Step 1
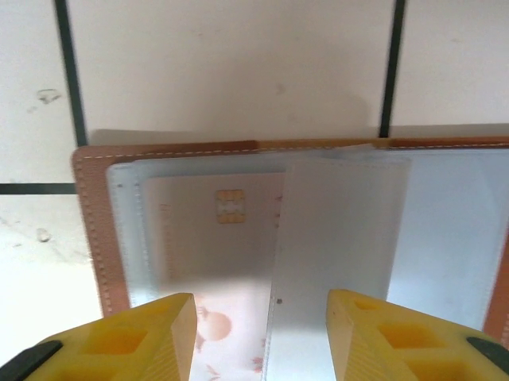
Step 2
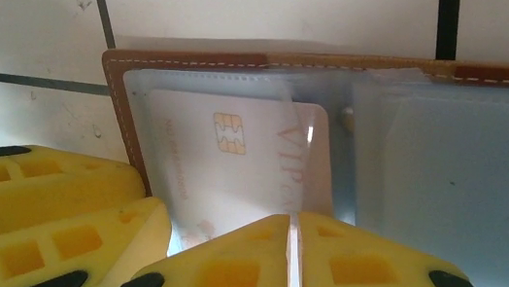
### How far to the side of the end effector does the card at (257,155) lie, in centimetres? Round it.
About 1 cm left.

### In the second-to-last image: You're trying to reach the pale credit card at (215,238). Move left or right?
The pale credit card at (215,238)? left.

